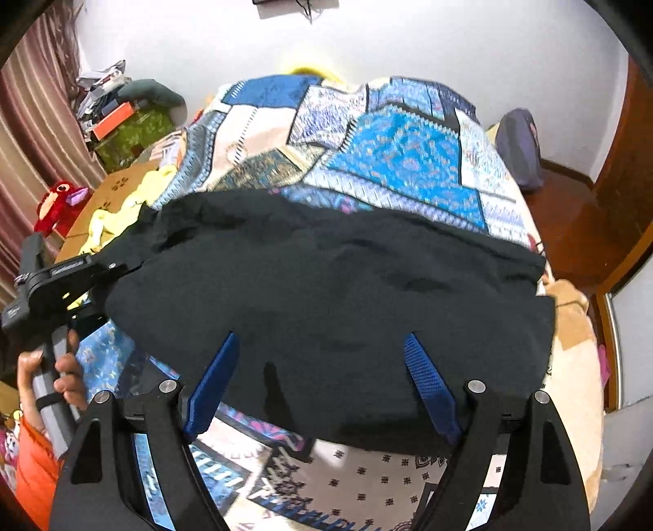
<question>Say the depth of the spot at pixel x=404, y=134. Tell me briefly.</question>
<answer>I'd say 40.5 centimeters.</answer>
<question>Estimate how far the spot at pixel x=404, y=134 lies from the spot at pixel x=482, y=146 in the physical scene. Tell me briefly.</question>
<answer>Best guess: 18.8 centimeters.</answer>
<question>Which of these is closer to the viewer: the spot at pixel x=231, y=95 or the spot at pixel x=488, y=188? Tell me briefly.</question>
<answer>The spot at pixel x=488, y=188 is closer.</answer>
